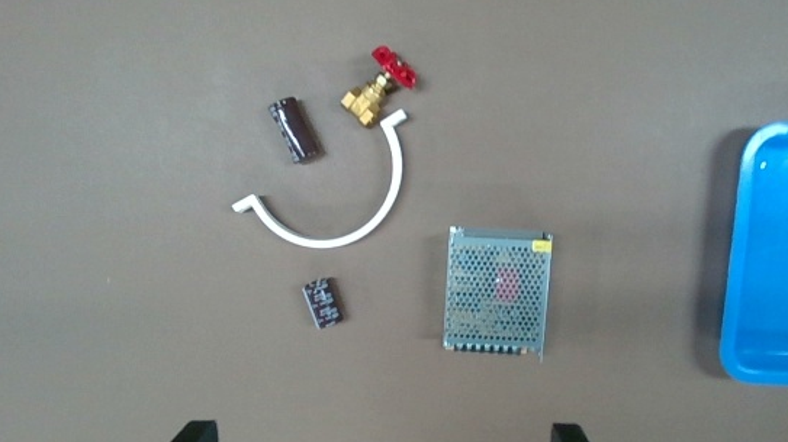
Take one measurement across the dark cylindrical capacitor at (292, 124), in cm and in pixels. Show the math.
Actual size ~ 6.3 cm
Edge pixels: (281, 101), (309, 160)
Size in the image = sqrt((309 - 281)**2 + (160 - 101)**2) = 65 px
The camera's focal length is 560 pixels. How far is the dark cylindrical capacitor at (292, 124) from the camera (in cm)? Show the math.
Depth = focal length * actual size / size in the image = 560 * 6.3 / 65 = 54.3 cm
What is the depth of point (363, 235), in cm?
56.7
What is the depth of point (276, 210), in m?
0.59
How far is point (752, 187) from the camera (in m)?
0.55
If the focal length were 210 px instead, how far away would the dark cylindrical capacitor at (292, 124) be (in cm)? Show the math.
Depth = focal length * actual size / size in the image = 210 * 6.3 / 65 = 20.4 cm
